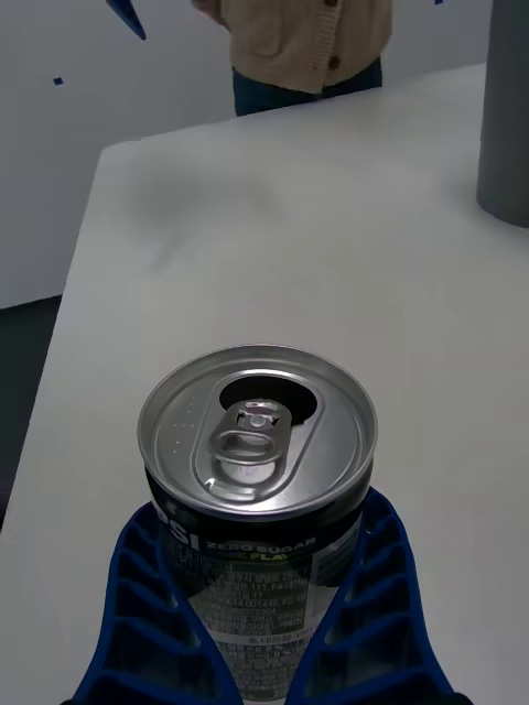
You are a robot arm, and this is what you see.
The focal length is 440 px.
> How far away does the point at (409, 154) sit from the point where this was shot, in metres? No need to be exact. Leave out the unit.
0.57
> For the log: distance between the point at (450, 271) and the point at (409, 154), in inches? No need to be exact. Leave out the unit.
11
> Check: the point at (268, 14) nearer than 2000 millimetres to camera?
yes
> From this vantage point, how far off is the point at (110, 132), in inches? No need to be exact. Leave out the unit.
60
